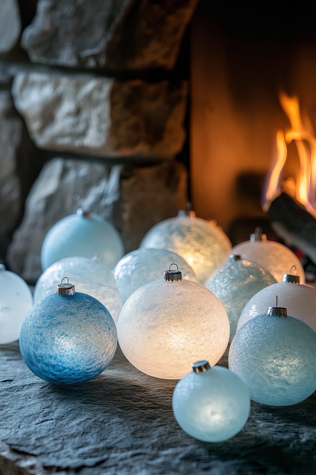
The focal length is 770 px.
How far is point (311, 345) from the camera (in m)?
0.64
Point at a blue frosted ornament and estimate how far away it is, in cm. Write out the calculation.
Location: (68, 337)
Edges: (31, 369), (104, 306)
Size in pixels = √((104 − 31)² + (369 − 306)²) = 96 px
True size ≈ 8.4 cm
Distance = focal length × true size / size in pixels = 770 × 8.4 / 96 = 67.4 cm
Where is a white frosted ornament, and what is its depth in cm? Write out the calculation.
Location: (172, 327)
Edges: (118, 339), (226, 313)
Size in pixels = √((226 − 118)² + (339 − 313)²) = 111 px
True size ≈ 9.8 cm
Distance = focal length × true size / size in pixels = 770 × 9.8 / 111 = 68.0 cm
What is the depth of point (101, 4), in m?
0.99
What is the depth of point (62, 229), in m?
0.91
